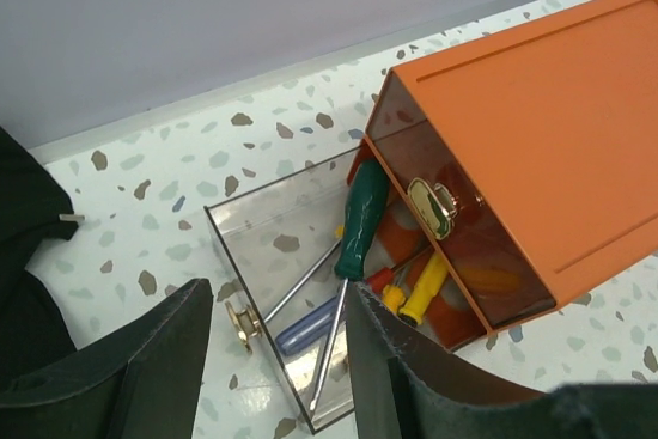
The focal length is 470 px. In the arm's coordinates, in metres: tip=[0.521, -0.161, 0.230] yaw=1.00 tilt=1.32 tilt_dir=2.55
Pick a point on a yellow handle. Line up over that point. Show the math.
Yellow handle: at (430, 282)
Where the gripper would land: (266, 382)
Error right in the picture ≈ 0.122 m
Error up in the picture ≈ 0.070 m
Picture right, in the arm's axes = (cos(yaw), sin(yaw)) = (cos(1.00), sin(1.00)) = (0.540, 0.841)
Picture up, in the arm's axes = (-sin(yaw), cos(yaw)) = (-0.841, 0.540)
Move = error right × picture right + error up × picture up = 0.122 × (0.540, 0.841) + 0.070 × (-0.841, 0.540) = (0.007, 0.140) m
Goal = tip + move = (0.521, -0.161) + (0.007, 0.140) = (0.528, -0.021) m
Distance to move = √(0.007² + 0.140²) = 0.140 m
Lined up to begin with (within 0.02 m)? 0.140 ≥ 0.02, so no
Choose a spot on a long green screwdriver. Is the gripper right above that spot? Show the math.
Long green screwdriver: at (369, 191)
Where the gripper would land: (266, 382)
Error right in the picture ≈ 0.072 m
Error up in the picture ≈ 0.130 m
Picture right, in the arm's axes = (cos(yaw), sin(yaw)) = (cos(1.00), sin(1.00)) = (0.540, 0.841)
Picture up, in the arm's axes = (-sin(yaw), cos(yaw)) = (-0.841, 0.540)
Move = error right × picture right + error up × picture up = 0.072 × (0.540, 0.841) + 0.130 × (-0.841, 0.540) = (-0.070, 0.131) m
Goal = tip + move = (0.521, -0.161) + (-0.070, 0.131) = (0.451, -0.030) m
Distance to move = √((-0.070)² + 0.131²) = 0.149 m
Lined up (within 0.02 m)? 0.149 ≥ 0.02, so no
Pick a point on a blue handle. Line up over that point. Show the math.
Blue handle: at (312, 327)
Where the gripper would land: (266, 382)
Error right in the picture ≈ 0.031 m
Error up in the picture ≈ 0.034 m
Picture right, in the arm's axes = (cos(yaw), sin(yaw)) = (cos(1.00), sin(1.00)) = (0.540, 0.841)
Picture up, in the arm's axes = (-sin(yaw), cos(yaw)) = (-0.841, 0.540)
Move = error right × picture right + error up × picture up = 0.031 × (0.540, 0.841) + 0.034 × (-0.841, 0.540) = (-0.012, 0.044) m
Goal = tip + move = (0.521, -0.161) + (-0.012, 0.044) = (0.509, -0.117) m
Distance to move = √((-0.012)² + 0.044²) = 0.046 m
Lined up to begin with (within 0.02 m)? 0.046 ≥ 0.02, so no
